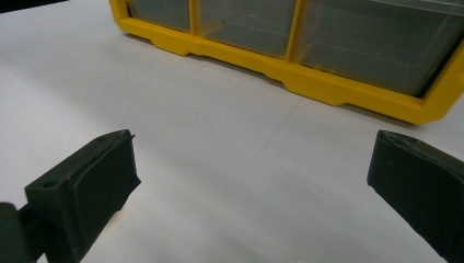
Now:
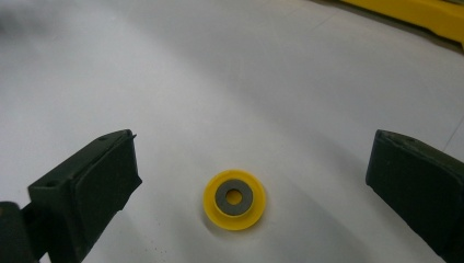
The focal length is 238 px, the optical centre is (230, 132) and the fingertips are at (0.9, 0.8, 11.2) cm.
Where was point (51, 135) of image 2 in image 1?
out of view
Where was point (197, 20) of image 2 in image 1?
[92, 74]
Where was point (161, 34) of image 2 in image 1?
[56, 86]
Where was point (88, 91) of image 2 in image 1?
out of view
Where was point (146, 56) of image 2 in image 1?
[37, 104]
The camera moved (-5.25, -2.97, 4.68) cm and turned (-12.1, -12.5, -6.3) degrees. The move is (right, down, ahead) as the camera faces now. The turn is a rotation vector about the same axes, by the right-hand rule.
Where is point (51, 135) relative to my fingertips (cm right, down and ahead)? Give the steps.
In image 1: out of view, so can't triangulate
Depth ≈ 14.6 cm
Right of the camera = (x - centre x) × depth / focal length = (51 - 230) × 14.6 / 238 = -11.0 cm
Down from the camera = (y - centre y) × depth / focal length = (135 - 132) × 14.6 / 238 = 0.2 cm
From the fingertips = (right, down, depth) - fingertips = (-11.0, 0.2, 14.6) - (0.9, 0.8, 11.2) = (-11.9, -0.6, 3.4) cm
Between the fingers? no
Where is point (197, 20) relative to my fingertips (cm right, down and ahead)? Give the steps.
In image 1: (92, 74)
Lens distortion: small
With the camera's turn undone = (92, 74) rotated by (12.1, 12.5, 6.3) degrees = (156, 13)
Shift in x = 156 - 197 = -41 px
Pixels from centre = 156 - 230 = -74 px
Depth = (focal length × move right - pixels from centre × move ahead) / shift = (238 × (-5.25) - (-74) × 4.68) / (-41) = (-1249.5 - (-346.32)) / (-41) = -903.18 / (-41) = 22.0 cm
Right of the camera = (x - centre x) × depth / focal length = (197 - 230) × 22.0 / 238 = -3.1 cm
Down from the camera = (y - centre y) × depth / focal length = (20 - 132) × 22.0 / 238 = -10.4 cm
From the fingertips = (right, down, depth) - fingertips = (-3.1, -10.4, 22.0) - (0.9, 0.8, 11.2) = (-4.0, -11.2, 10.8) cm
Between the fingers? no
